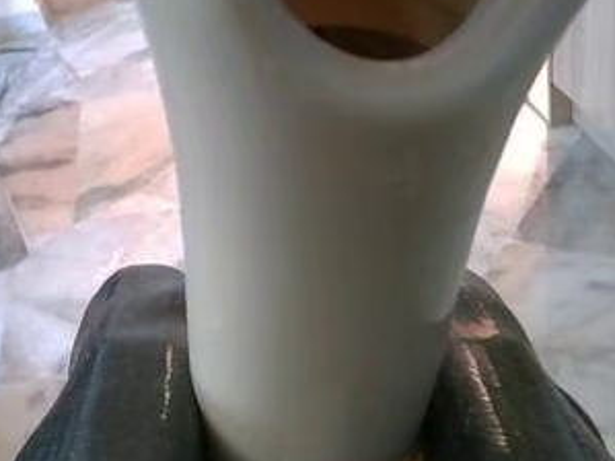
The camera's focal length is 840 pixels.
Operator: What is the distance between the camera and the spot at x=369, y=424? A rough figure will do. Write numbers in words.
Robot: sixty-six millimetres
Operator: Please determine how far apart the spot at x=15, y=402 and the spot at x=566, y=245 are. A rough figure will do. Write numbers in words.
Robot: eight hundred eighty-six millimetres
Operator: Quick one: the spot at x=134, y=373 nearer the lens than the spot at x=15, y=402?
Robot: yes
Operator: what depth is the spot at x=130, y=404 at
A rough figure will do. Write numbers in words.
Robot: sixty-five millimetres
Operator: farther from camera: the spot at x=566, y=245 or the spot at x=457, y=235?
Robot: the spot at x=566, y=245
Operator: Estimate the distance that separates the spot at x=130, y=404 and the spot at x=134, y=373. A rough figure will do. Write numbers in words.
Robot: four millimetres
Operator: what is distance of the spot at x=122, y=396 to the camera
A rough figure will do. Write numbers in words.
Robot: sixty-five millimetres
